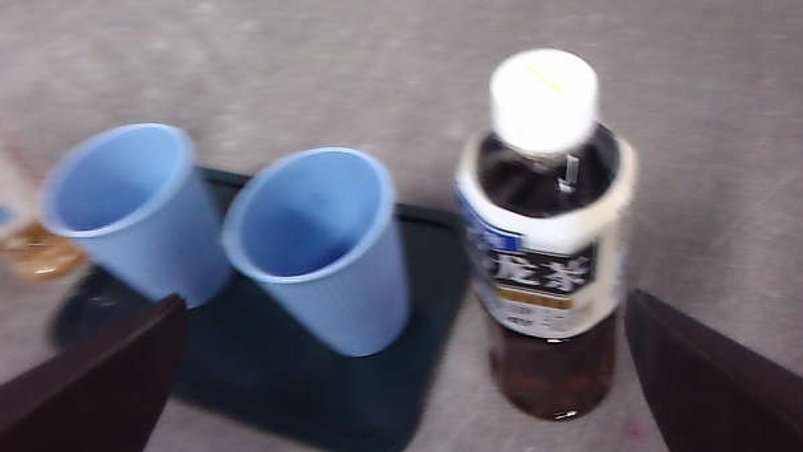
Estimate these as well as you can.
Which side of the image, right or left, is farther from the bottle at 546,182?
Answer: left
Measuring the gap starting at the gripper and ending at the bottle at 546,182, which direction would the ruler point, from the camera's view, right or left?
Answer: right
